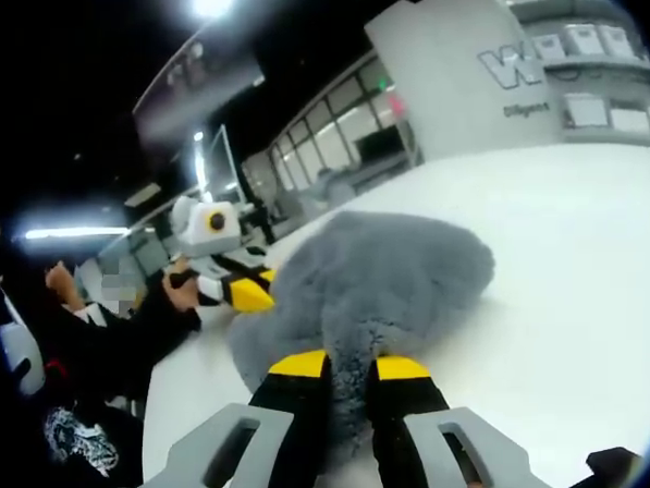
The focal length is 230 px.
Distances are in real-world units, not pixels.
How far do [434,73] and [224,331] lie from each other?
9.159 ft

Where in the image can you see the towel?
(382, 270)

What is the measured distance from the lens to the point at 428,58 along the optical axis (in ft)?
5.610

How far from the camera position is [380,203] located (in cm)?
59.3

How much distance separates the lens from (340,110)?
3.805 meters

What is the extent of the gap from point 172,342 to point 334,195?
2.160 metres

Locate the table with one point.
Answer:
(590,259)

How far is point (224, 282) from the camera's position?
0.215 m

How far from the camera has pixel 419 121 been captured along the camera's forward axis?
2.237m

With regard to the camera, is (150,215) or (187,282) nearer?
(187,282)

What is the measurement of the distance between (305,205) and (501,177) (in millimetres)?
2560

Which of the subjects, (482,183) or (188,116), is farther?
(188,116)

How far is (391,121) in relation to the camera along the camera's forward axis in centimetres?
317.1

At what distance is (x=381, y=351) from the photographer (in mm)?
93

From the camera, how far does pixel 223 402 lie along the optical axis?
165mm

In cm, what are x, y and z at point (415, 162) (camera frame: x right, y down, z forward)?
(104.1, -95.8, 243.8)

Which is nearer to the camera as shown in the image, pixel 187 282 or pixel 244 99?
pixel 187 282

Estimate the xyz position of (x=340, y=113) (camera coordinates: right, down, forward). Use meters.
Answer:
(0.243, -2.449, 3.849)

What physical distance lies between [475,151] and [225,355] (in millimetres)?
2700
